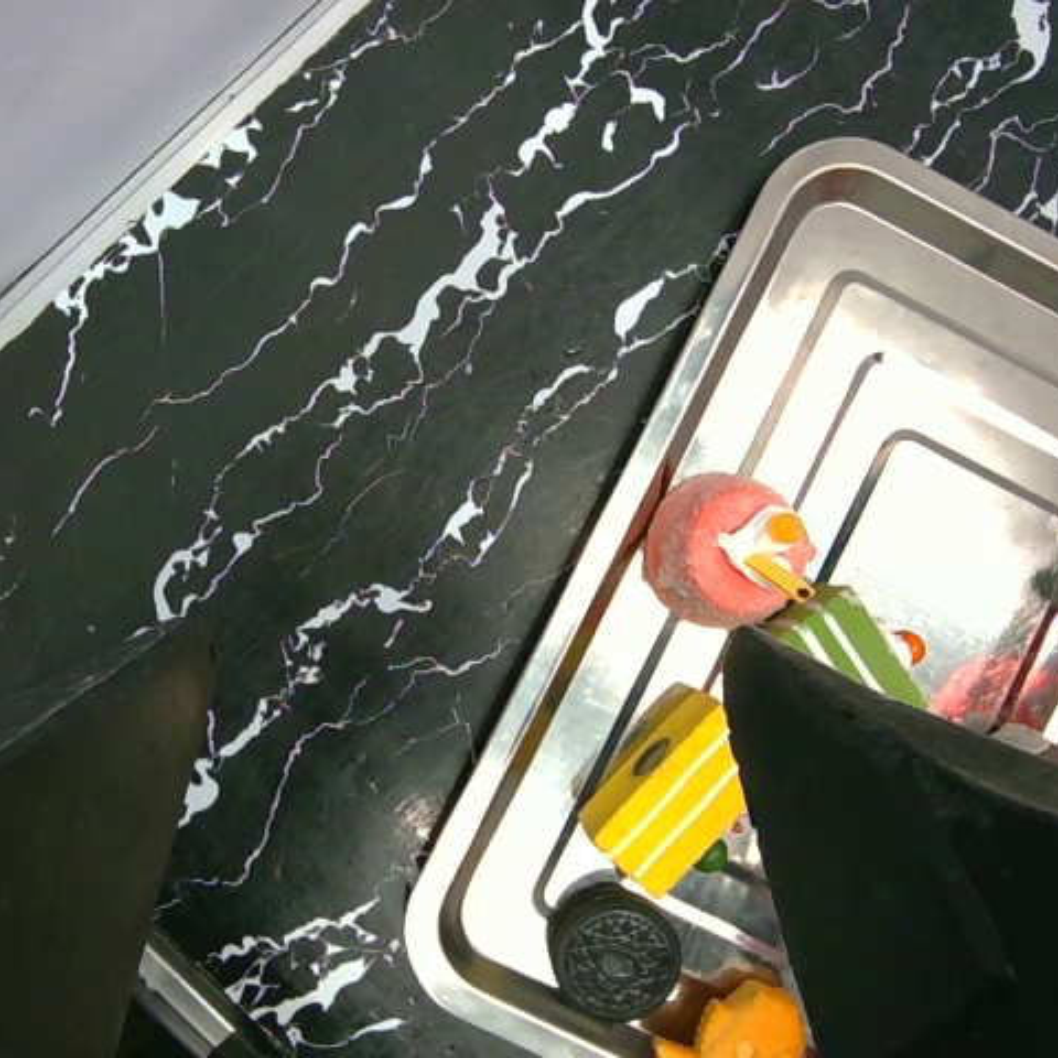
### I need the actual distance from the black cookie at (613, 946) to the silver tray at (902, 358), not the on-screen one. Tell me briefly.
About 23.8cm apart.

### How far into the scene is the silver tray, counting from the camera? Tell me briefly.
Somewhere near 32.1cm.

### open gripper how much for the black cookie? Tell me briefly.
My estimate is 4.3cm.

